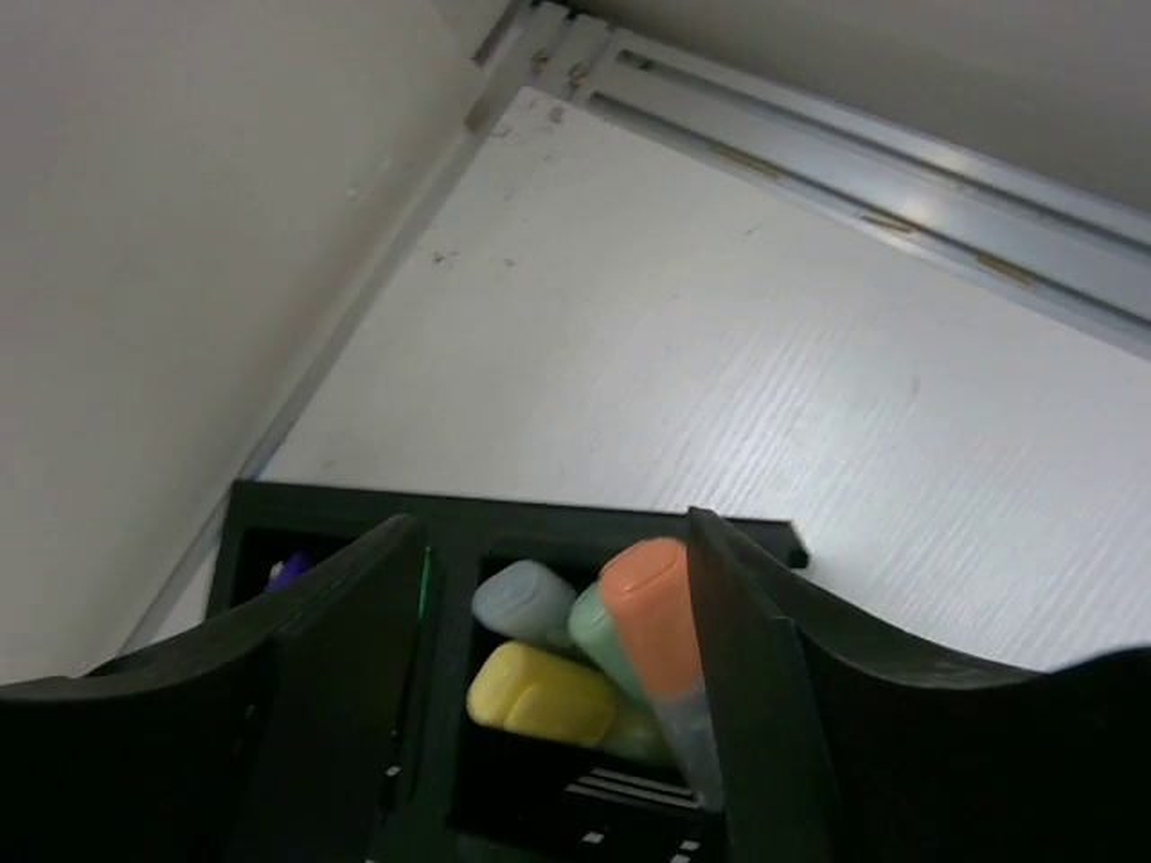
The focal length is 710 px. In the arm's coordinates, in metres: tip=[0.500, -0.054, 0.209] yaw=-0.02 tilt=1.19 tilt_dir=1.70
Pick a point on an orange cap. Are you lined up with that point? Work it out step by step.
Orange cap: at (644, 592)
Where the gripper would land if it went straight down: (612, 550)
Gap right in the picture ≈ 0.010 m
Gap up in the picture ≈ -0.012 m
Picture right, in the arm's axes = (cos(yaw), sin(yaw)) = (cos(-0.02), sin(-0.02)) = (1.000, -0.020)
Picture up, in the arm's axes = (-sin(yaw), cos(yaw)) = (0.020, 1.000)
Move = gap right * picture right + gap up * picture up = 0.010 * (1.000, -0.020) + (-0.012) * (0.020, 1.000) = (0.010, -0.012) m
Target = tip + move = (0.500, -0.054) + (0.010, -0.012) = (0.510, -0.066) m
Distance to move = sqrt(0.010^2 + (-0.012)^2) = 0.016 m
Lined up (within 0.02 m)? 0.016 < 0.02, so yes
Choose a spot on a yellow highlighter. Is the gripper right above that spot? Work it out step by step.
Yellow highlighter: at (533, 693)
Where the gripper would land if it went straight down: (612, 550)
Gap right in the picture ≈ -0.028 m
Gap up in the picture ≈ -0.036 m
Picture right, in the arm's axes = (cos(yaw), sin(yaw)) = (cos(-0.02), sin(-0.02)) = (1.000, -0.020)
Picture up, in the arm's axes = (-sin(yaw), cos(yaw)) = (0.020, 1.000)
Move = gap right * picture right + gap up * picture up = -0.028 * (1.000, -0.020) + (-0.036) * (0.020, 1.000) = (-0.029, -0.035) m
Target = tip + move = (0.500, -0.054) + (-0.029, -0.035) = (0.471, -0.089) m
Distance to move = sqrt((-0.029)^2 + (-0.035)^2) = 0.045 m
Lined up (within 0.02 m)? 0.045 >= 0.02, so no
